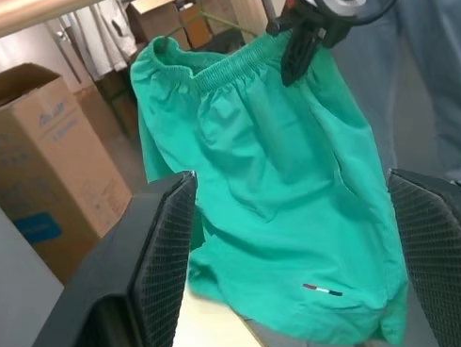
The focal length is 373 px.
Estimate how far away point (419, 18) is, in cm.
101.5
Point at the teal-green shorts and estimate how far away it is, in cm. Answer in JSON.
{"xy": [281, 196], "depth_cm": 43.5}
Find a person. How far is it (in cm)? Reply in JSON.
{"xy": [433, 44], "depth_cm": 104.1}
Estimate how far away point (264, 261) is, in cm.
40.3
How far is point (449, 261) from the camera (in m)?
0.07
